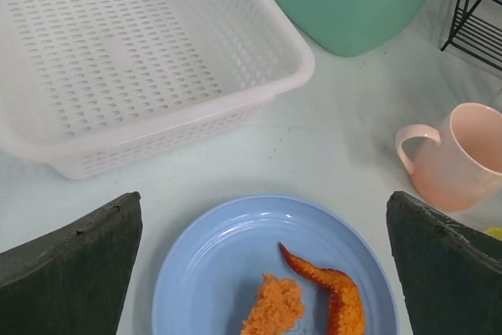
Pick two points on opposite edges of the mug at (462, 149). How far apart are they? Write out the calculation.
Real size ≈ 9.0 cm
Opposite edges: (447, 118), (487, 198)
Size in the image = √((487 - 447)² + (198 - 118)²) = 89 px
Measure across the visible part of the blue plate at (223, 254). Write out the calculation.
Real size ≈ 19.6 cm
Opposite edges: (155, 289), (389, 289)
Size in the image = 389 - 155 = 234 px
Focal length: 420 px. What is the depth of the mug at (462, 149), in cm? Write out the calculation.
Depth = focal length × real size / size in the image = 420 × 9.0 / 89 = 42.5 cm
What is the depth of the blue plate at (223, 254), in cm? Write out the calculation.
Depth = focal length × real size / size in the image = 420 × 19.6 / 234 = 35.2 cm
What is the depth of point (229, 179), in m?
0.41
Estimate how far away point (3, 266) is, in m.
0.08
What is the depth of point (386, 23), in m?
0.52
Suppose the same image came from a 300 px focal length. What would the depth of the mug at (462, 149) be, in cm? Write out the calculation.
Depth = focal length × real size / size in the image = 300 × 9.0 / 89 = 30.3 cm
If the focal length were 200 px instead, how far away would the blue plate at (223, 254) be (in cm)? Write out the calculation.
Depth = focal length × real size / size in the image = 200 × 19.6 / 234 = 16.8 cm
